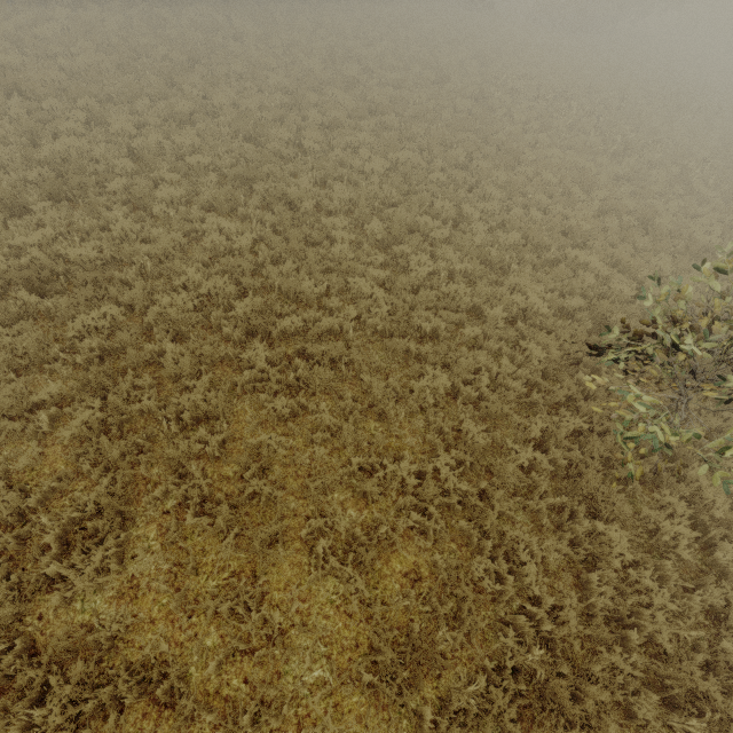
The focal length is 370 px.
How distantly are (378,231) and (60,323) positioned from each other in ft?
23.0

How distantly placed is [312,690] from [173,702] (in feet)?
4.90

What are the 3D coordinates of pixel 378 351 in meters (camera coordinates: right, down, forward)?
(0.25, -0.32, 7.48)

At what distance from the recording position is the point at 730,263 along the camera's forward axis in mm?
4926

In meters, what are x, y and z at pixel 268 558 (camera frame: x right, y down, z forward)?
(-1.29, 2.53, 4.84)

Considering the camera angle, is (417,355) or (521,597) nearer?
(521,597)

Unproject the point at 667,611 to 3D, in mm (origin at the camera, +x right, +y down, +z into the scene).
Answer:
(3961, 3221, 4828)

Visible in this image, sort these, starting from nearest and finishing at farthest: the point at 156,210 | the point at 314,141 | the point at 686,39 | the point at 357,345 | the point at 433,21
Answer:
the point at 357,345 < the point at 156,210 < the point at 314,141 < the point at 433,21 < the point at 686,39

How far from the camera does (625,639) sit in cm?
488

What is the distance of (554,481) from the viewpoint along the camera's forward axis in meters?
6.28

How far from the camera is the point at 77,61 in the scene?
42.7 feet

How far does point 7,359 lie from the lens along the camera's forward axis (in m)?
5.84

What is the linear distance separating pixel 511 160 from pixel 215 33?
16.3 meters

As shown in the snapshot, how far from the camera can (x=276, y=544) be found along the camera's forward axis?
15.6 feet

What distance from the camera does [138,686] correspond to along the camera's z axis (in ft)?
12.6

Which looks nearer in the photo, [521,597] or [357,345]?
[521,597]

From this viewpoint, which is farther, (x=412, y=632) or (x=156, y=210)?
(x=156, y=210)

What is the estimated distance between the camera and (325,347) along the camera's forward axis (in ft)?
21.2

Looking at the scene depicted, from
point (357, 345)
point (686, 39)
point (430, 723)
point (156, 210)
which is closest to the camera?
point (430, 723)

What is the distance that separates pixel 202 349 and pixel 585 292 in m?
9.08

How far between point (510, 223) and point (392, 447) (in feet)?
26.5

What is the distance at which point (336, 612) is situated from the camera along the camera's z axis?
15.4 ft
